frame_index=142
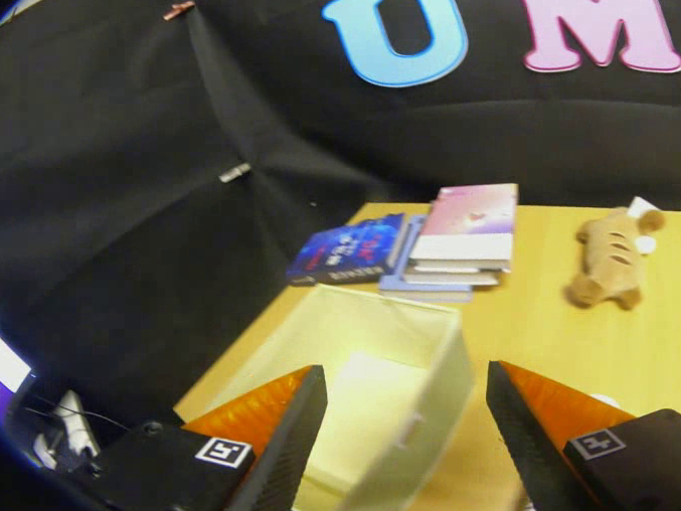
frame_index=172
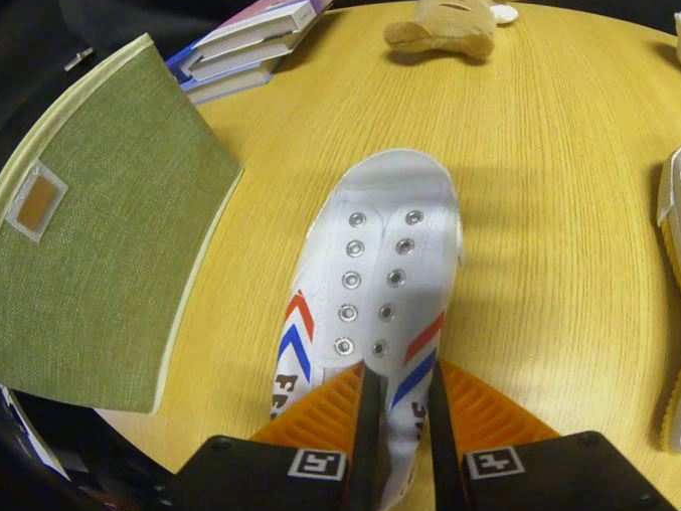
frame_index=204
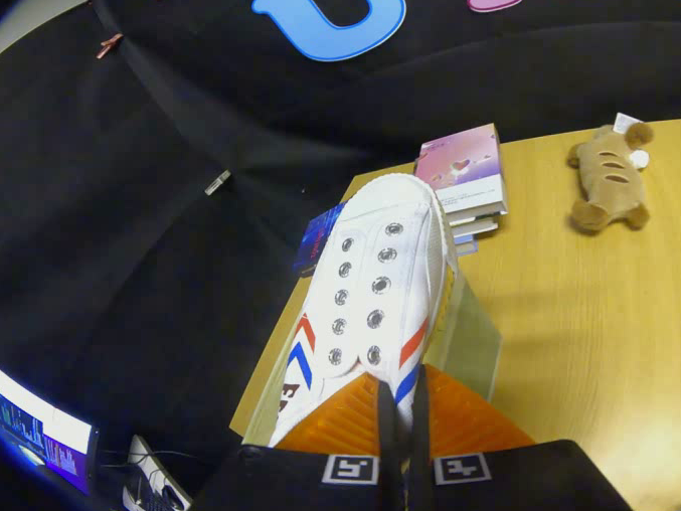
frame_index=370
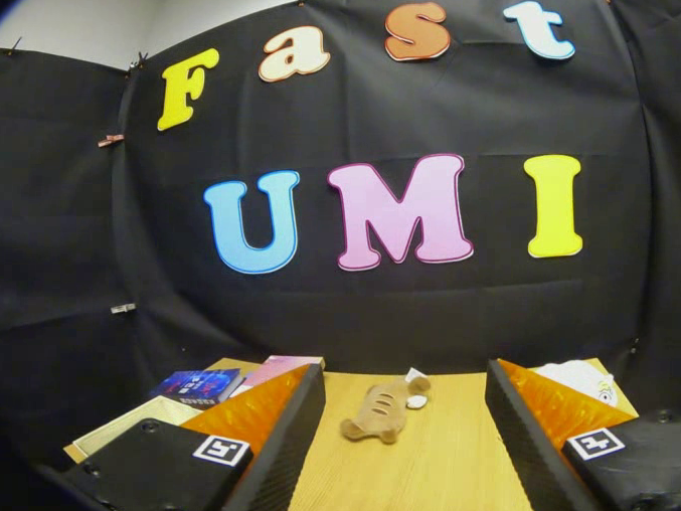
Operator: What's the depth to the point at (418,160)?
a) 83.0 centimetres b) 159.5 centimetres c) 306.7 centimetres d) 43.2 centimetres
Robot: a
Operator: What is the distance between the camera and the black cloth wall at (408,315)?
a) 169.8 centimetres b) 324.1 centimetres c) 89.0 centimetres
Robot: c
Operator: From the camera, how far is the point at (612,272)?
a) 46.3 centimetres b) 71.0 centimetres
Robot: b
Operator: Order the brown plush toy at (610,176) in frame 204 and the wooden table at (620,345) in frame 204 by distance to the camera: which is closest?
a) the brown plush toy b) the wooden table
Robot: b
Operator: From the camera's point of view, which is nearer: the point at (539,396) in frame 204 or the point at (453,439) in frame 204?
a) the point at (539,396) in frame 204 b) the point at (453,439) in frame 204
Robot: b
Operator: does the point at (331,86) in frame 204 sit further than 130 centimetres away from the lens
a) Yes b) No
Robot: b
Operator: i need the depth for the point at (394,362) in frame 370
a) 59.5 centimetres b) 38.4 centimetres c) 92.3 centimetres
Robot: c
